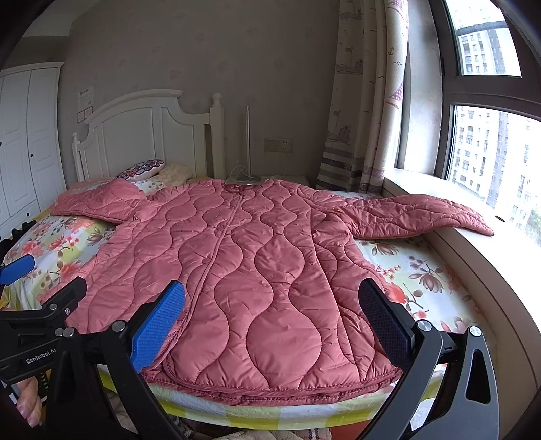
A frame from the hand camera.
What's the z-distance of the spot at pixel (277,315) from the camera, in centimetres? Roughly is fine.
22cm
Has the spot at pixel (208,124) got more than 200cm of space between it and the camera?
No
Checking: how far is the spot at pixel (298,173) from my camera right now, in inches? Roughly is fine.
52in
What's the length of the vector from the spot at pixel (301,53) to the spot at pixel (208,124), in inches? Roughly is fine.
29in
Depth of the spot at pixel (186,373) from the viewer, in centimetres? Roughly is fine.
15cm
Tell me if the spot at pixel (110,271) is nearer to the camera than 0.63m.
Yes
